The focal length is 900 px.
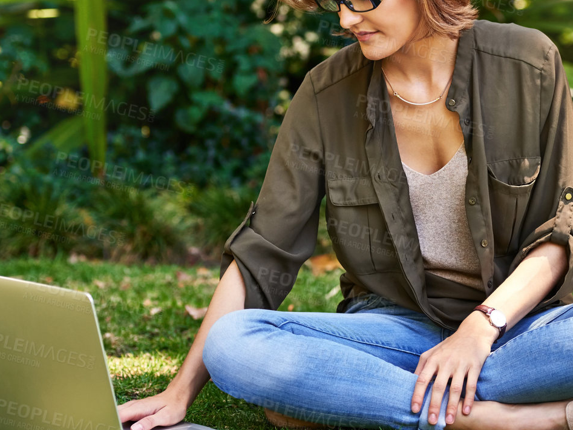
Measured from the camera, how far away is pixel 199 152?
5.44 meters

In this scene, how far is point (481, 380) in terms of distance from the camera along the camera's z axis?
1957 mm

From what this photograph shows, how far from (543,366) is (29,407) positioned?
105cm

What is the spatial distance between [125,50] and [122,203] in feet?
3.64

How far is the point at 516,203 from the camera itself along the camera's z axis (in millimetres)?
2099

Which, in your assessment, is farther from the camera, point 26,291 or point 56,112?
point 56,112

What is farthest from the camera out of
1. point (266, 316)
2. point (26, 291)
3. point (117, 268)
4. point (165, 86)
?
point (165, 86)

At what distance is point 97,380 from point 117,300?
1998mm

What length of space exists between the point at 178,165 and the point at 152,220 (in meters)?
0.84

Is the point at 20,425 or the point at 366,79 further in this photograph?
the point at 366,79

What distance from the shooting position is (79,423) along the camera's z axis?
5.63 ft

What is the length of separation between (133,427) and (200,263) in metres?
2.89

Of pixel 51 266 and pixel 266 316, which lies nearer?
pixel 266 316

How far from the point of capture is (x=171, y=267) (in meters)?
4.52

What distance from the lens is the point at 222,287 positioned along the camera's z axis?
2169mm

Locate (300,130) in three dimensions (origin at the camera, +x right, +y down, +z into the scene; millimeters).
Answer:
(36, -215, 2280)

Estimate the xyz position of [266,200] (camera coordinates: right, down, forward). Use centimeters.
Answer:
(-5, -4, 223)

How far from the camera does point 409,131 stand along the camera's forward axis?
2.28m

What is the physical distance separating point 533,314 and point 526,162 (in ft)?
1.19

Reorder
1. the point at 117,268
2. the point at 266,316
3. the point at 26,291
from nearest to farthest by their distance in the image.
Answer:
the point at 26,291 → the point at 266,316 → the point at 117,268

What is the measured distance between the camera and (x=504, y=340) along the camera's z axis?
6.91 feet

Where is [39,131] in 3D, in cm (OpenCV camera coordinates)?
(-158, -54, 590)

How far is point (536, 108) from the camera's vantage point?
2120mm
